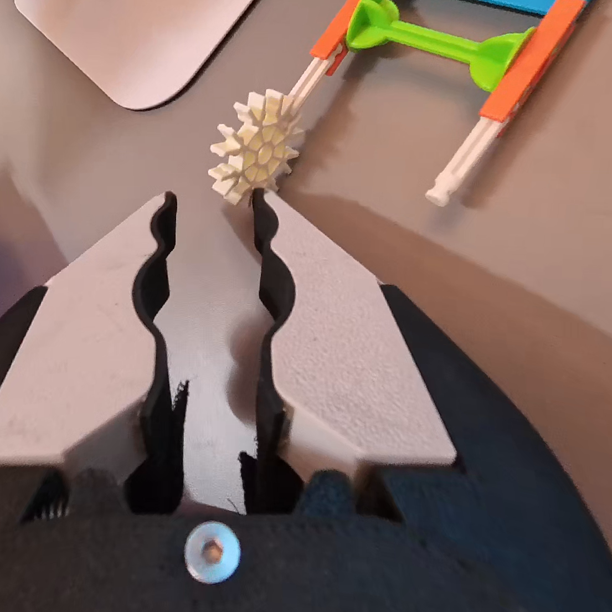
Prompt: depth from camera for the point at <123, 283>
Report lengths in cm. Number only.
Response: 8.9

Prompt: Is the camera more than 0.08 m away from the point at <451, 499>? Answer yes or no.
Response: No

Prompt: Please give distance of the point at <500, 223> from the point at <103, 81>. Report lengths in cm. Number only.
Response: 17.4

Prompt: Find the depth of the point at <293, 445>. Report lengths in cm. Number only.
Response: 7.5

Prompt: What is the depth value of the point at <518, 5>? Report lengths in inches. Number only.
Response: 5.2

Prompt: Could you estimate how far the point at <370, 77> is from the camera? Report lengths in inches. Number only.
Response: 5.9

